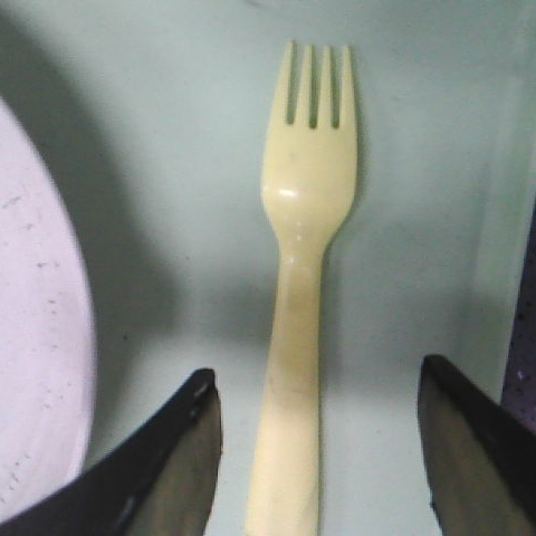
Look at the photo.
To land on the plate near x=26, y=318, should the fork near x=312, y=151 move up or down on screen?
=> Down.
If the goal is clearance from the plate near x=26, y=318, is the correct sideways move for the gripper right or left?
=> Right.
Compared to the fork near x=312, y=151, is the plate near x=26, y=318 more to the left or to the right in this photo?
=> Left.
